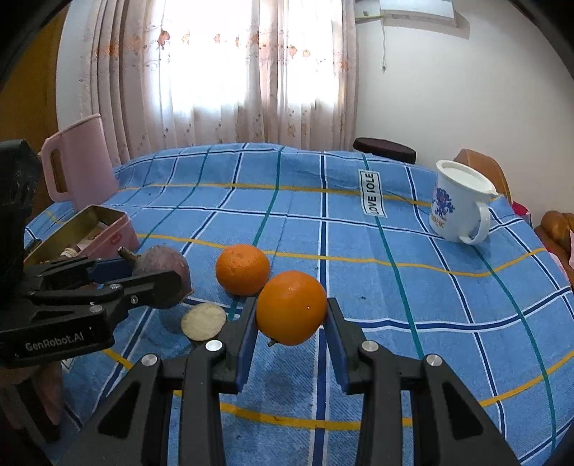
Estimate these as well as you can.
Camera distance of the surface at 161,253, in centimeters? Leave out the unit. 14
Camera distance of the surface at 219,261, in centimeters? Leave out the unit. 18
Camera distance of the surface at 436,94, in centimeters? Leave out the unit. 142
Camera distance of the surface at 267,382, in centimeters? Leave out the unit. 13
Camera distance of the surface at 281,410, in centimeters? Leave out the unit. 11
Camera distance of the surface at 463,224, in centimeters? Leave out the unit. 23
